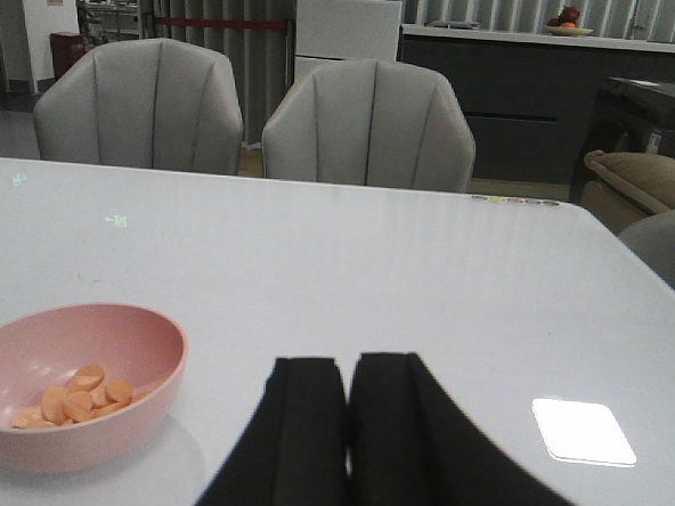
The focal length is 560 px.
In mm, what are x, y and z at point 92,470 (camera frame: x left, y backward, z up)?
(145, -336, -128)

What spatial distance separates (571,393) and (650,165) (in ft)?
3.883

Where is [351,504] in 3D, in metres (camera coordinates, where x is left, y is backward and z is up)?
(-0.002, -0.079, -0.035)

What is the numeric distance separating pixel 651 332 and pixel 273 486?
0.557m

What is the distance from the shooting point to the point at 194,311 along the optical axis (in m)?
0.512

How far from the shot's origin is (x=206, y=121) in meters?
1.293

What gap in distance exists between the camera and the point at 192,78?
4.339ft

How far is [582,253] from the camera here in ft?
2.319

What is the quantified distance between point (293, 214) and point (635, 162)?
1.083m

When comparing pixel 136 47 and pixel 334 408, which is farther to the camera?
pixel 136 47

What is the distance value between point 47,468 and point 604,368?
41.5cm

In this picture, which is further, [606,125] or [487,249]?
[606,125]

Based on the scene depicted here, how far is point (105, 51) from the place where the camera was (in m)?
1.330

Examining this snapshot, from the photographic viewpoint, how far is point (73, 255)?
604mm

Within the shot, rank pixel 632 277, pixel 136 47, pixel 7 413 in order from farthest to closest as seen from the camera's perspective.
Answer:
1. pixel 136 47
2. pixel 632 277
3. pixel 7 413

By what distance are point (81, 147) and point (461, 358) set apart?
45.14 inches

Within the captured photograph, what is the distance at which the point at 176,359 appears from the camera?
0.369 meters

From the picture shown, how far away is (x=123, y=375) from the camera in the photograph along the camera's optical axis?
393 millimetres

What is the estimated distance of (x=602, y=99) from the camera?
6.566ft

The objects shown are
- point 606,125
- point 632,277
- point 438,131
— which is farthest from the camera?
point 606,125

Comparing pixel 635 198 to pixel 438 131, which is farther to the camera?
pixel 635 198

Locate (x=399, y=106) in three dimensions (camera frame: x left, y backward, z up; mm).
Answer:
(-142, -1278, 334)

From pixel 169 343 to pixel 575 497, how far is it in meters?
0.274
